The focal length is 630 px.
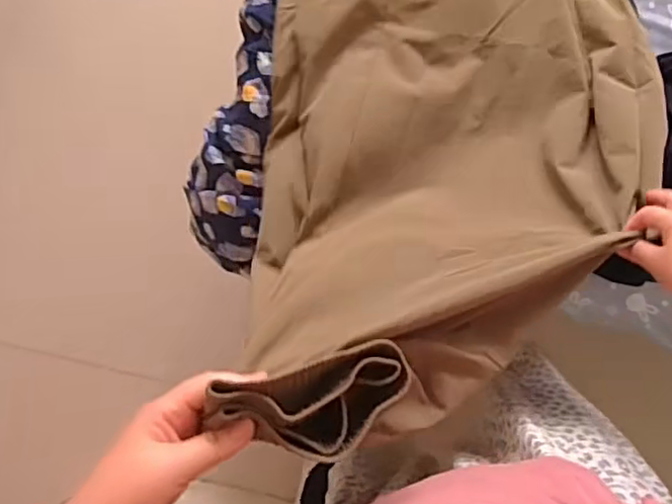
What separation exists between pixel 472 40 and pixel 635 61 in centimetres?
19.1

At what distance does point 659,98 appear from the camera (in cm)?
65.2

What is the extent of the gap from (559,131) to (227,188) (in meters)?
0.420

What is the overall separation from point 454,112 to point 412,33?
0.112m

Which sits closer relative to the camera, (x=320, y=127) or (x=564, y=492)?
(x=564, y=492)

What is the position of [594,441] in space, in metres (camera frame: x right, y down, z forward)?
(0.237, 0.171, 0.569)

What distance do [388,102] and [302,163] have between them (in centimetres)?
12.0

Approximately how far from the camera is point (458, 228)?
2.182 ft

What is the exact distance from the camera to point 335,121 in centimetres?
70.9

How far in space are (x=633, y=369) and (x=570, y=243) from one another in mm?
923

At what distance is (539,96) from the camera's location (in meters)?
0.691

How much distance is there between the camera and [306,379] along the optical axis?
0.453 meters

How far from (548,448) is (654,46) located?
537 mm

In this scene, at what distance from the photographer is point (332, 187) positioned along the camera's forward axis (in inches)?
27.70

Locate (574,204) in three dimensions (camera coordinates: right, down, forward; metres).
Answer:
(0.250, -0.050, 0.631)

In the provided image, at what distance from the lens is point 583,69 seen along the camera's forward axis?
26.64 inches

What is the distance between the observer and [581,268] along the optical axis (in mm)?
556

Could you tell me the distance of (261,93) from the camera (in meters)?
0.775

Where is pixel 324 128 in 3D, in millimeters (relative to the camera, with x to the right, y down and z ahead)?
(-11, -144, 715)

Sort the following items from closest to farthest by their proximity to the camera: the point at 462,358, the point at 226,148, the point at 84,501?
the point at 84,501 → the point at 462,358 → the point at 226,148

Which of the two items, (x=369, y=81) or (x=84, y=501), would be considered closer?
(x=84, y=501)

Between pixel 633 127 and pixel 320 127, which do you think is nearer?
pixel 633 127

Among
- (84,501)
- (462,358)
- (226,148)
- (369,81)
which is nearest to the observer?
(84,501)
